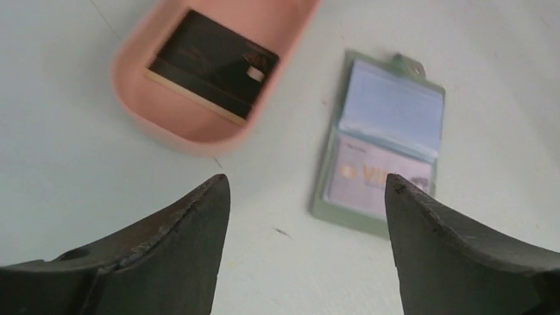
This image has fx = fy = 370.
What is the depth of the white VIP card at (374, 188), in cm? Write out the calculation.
Physical size: about 5.7 cm
Endpoints: (366, 214), (387, 150)
Apparent size = sqrt((387 - 366)^2 + (214 - 150)^2) = 67 px
Depth = focal length * physical size / apparent size = 370 * 5.7 / 67 = 31.5 cm
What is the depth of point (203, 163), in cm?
27.7
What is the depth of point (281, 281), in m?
0.268
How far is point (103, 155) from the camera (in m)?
0.259
